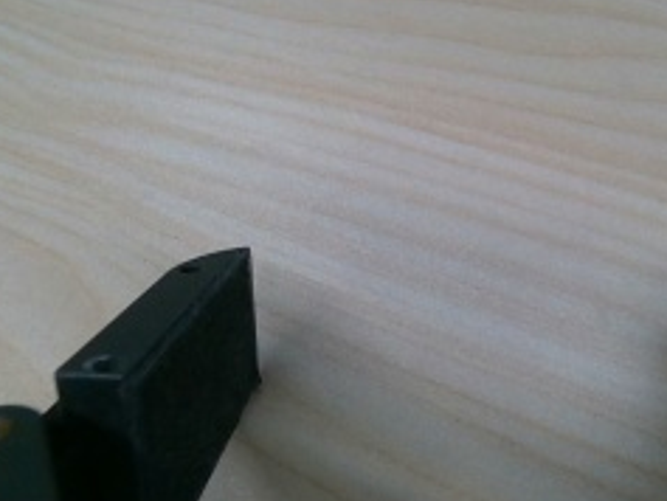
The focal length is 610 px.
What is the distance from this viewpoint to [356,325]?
10.5 cm

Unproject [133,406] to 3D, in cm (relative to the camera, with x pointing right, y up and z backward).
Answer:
(-1.9, -1.5, -6.2)

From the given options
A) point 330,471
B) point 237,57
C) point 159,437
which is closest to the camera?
point 159,437

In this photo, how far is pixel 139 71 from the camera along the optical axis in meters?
0.140

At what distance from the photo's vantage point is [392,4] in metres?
0.142

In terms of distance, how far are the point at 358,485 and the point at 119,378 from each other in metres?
0.046

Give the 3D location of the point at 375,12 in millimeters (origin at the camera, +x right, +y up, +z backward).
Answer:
(10, 55, -141)

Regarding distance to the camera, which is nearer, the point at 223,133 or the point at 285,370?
the point at 285,370

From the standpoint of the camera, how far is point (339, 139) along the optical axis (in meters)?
0.124

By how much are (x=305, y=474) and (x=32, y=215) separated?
7.3 cm

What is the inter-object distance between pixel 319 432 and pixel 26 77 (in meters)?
0.103

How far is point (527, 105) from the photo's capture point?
0.123 meters

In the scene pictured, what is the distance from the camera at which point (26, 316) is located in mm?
114

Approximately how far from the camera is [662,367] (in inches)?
3.69

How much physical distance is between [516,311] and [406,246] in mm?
23

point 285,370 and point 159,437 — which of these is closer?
point 159,437

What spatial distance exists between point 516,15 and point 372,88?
39mm

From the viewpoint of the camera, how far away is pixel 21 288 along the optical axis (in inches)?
4.60

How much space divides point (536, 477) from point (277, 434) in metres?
0.040

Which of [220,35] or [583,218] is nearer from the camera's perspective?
[583,218]

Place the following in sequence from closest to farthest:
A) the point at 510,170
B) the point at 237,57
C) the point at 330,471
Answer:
1. the point at 330,471
2. the point at 510,170
3. the point at 237,57

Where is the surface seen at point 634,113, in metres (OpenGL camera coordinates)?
(0.062, 0.028, -0.118)

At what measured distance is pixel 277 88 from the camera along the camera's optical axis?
13.3 cm
